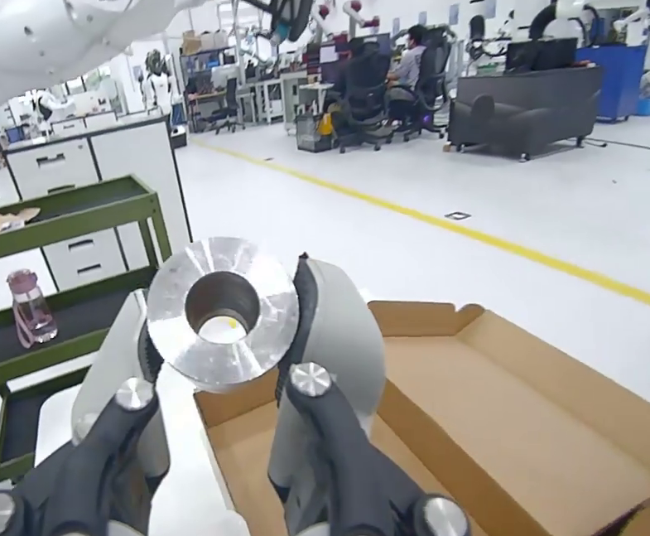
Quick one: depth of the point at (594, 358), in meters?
I'd estimate 1.41 m.
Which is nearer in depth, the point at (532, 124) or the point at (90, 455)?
The point at (90, 455), I think.
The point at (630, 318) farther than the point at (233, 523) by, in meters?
by 1.29 m
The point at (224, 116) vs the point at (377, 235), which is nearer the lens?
The point at (377, 235) is closest.
